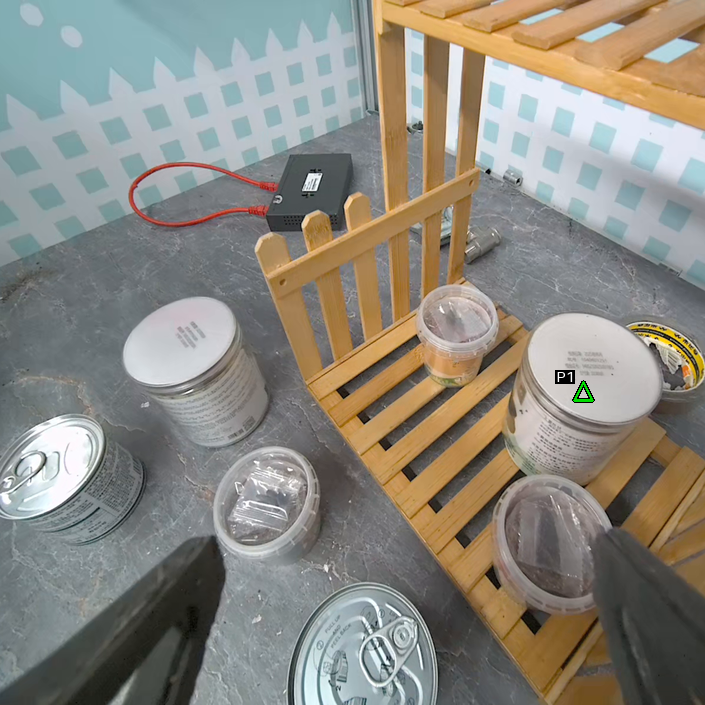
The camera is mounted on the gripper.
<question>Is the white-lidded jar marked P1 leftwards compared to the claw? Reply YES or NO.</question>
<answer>NO</answer>
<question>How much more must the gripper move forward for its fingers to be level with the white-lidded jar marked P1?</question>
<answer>Looks like 0.149 m.</answer>
